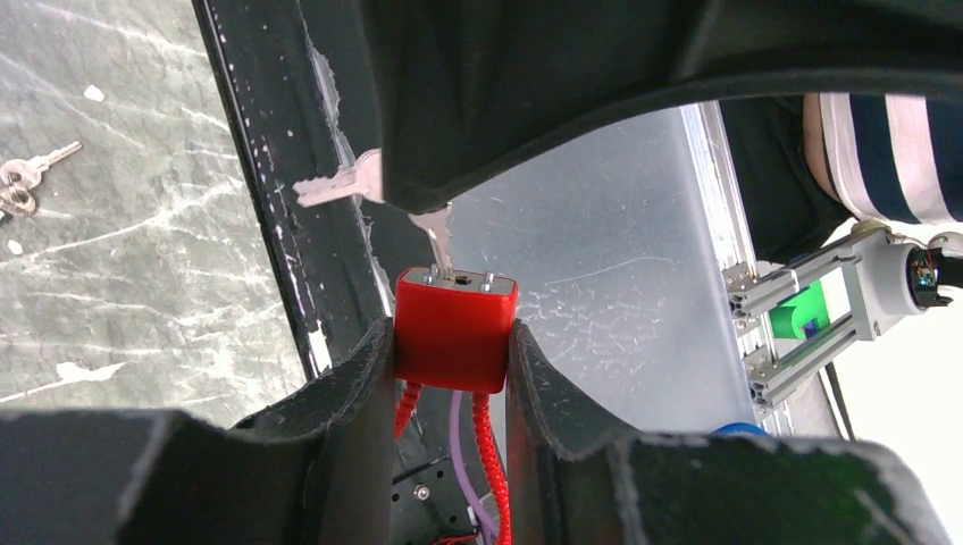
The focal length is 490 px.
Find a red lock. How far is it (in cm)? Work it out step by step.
Position in the image: (452, 312)
Edge pixels: (445, 387), (459, 272)
Span in pixels = sqrt((459 - 445)**2 + (387 - 272)**2) = 116 px
True span ~ 3.2 cm
Depth = focal length * true span / span in pixels = 490 * 3.2 / 116 = 13.5 cm
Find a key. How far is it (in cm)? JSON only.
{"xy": [25, 175], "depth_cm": 28.9}
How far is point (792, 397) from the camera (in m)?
0.690
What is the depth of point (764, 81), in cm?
7.1
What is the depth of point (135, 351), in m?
0.313
